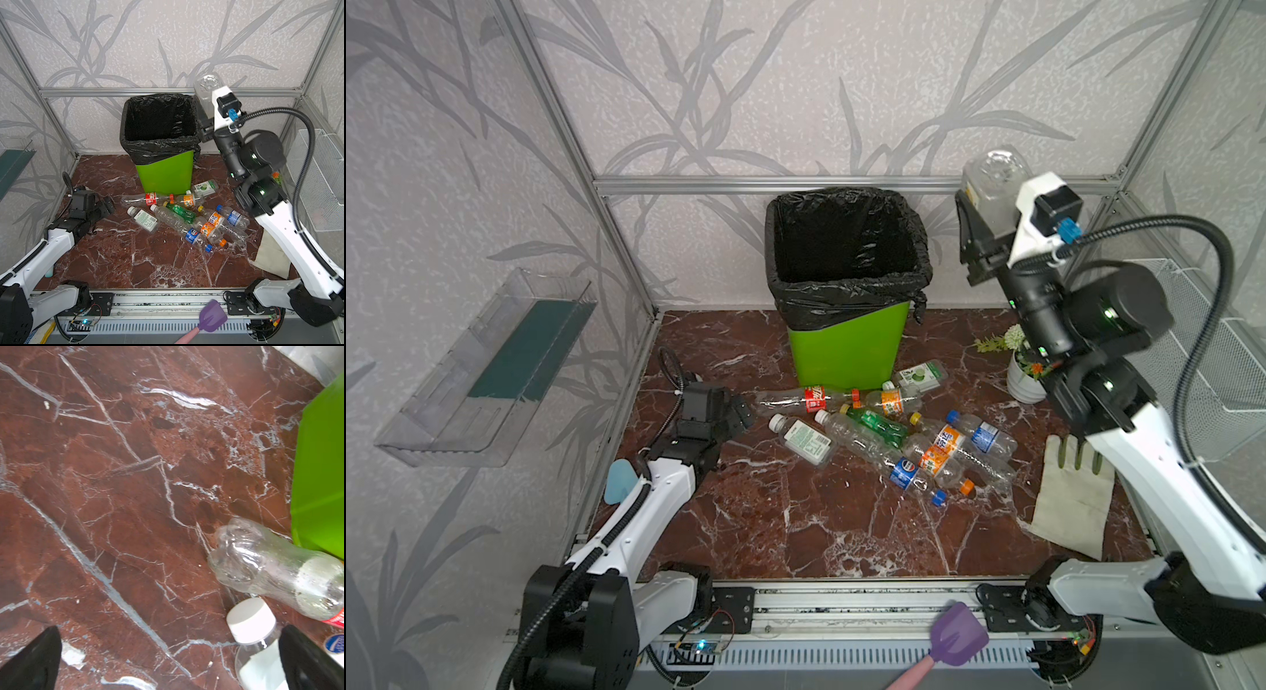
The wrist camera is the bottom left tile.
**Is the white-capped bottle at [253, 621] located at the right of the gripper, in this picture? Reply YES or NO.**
YES

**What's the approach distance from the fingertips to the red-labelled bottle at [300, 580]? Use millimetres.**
Roughly 93 millimetres ahead of the tips.

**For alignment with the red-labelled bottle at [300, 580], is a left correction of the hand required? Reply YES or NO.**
NO

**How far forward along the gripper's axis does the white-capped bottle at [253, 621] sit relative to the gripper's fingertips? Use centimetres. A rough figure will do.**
7 centimetres from the fingertips.

